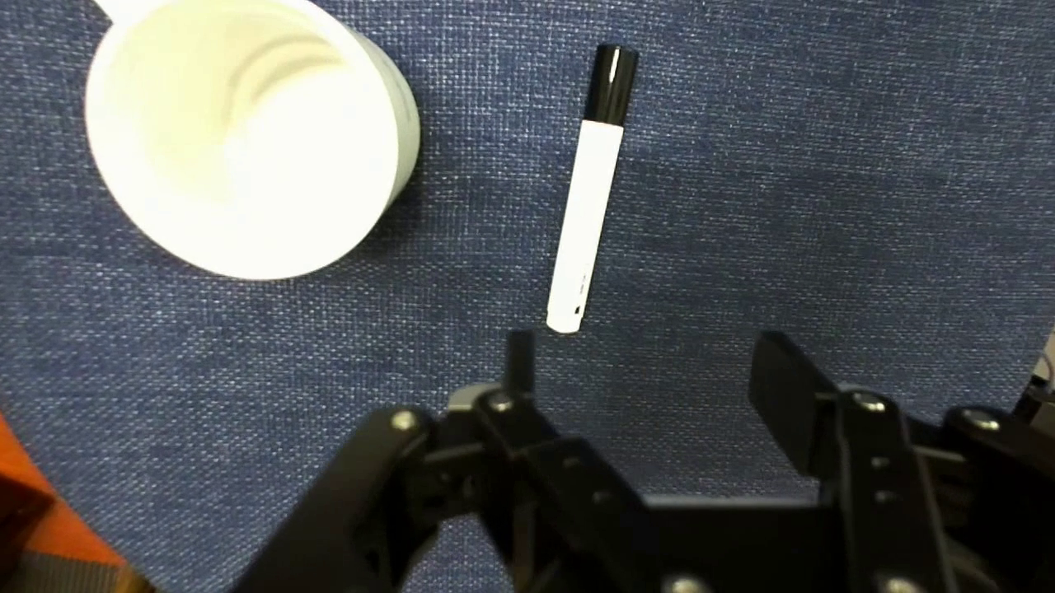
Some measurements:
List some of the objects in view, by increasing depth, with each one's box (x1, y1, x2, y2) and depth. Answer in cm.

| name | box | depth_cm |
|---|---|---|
| white mug | [85, 0, 420, 279] | 27.0 |
| white marker | [546, 44, 637, 334] | 29.6 |

